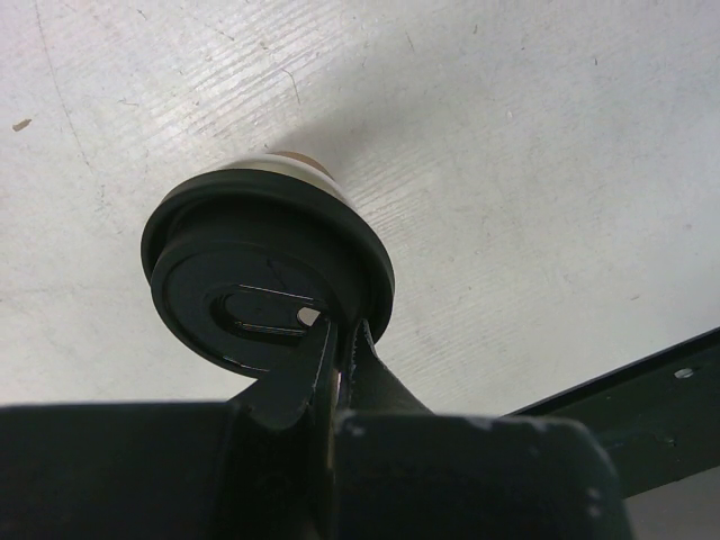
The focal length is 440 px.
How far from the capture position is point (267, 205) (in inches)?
5.05

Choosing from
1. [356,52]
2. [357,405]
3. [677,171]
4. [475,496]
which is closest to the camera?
[475,496]

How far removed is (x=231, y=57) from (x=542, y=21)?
17.1 centimetres

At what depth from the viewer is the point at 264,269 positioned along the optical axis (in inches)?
5.16

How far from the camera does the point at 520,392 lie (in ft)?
1.145

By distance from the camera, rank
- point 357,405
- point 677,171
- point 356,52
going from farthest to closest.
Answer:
1. point 677,171
2. point 356,52
3. point 357,405

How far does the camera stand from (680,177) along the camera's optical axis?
27.8 cm

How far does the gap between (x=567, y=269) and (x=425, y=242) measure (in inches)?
4.02

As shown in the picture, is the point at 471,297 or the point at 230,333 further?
the point at 471,297

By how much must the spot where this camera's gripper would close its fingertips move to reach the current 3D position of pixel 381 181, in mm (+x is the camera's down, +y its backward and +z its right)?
(-75, -124, 20)

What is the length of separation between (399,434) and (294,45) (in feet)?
0.823

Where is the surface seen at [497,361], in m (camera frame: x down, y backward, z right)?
(0.066, -0.335, 0.106)

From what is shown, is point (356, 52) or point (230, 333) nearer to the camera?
point (230, 333)

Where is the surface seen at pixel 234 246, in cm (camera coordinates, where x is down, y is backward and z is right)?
(-0.8, -12.5, -3.5)

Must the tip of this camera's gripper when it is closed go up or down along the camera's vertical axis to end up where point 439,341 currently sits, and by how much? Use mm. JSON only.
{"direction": "down", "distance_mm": 32}

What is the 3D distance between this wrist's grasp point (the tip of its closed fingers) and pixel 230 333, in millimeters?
41

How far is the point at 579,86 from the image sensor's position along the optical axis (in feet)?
0.830

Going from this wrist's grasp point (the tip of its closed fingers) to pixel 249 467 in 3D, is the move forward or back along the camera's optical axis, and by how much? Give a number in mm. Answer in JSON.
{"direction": "back", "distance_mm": 108}

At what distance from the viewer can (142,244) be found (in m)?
0.145

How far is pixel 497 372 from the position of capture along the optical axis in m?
0.340

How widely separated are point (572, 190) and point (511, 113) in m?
0.066

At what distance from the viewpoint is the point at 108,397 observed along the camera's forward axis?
13.23 inches

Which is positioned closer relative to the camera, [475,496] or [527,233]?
[475,496]

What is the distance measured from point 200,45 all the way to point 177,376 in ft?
0.742

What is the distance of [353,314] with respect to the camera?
0.455ft

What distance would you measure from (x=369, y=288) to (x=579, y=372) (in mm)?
269

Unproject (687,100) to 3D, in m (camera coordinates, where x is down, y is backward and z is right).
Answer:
(-0.103, -0.258, 0.195)
